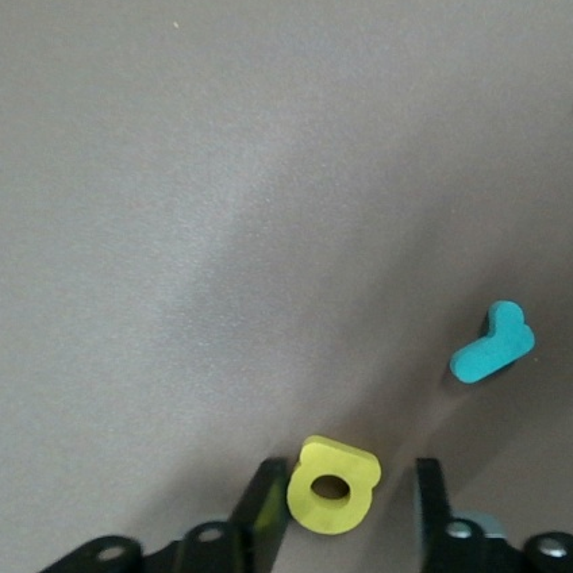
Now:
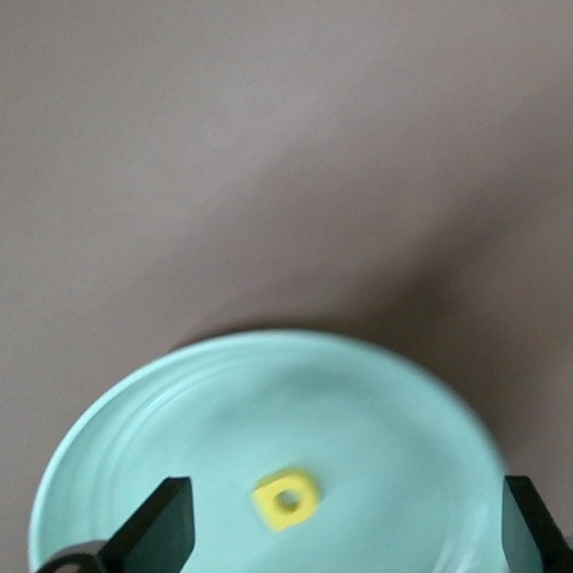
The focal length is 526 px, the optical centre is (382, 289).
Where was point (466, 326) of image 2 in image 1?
out of view
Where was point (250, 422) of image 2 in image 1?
out of view
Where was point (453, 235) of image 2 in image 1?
out of view
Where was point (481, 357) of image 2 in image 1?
out of view
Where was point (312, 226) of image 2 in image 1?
out of view
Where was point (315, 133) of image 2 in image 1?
out of view
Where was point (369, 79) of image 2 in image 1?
out of view
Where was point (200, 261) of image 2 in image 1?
out of view
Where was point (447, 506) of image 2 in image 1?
out of view
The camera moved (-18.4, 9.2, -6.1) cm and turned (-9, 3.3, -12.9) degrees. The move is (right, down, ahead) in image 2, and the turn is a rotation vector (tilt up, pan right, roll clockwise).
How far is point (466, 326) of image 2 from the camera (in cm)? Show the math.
Match in image 1: out of view, so can't triangulate
Depth ≈ 22.7 cm
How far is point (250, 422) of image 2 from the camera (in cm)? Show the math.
Match in image 1: out of view, so can't triangulate
Depth ≈ 21.6 cm
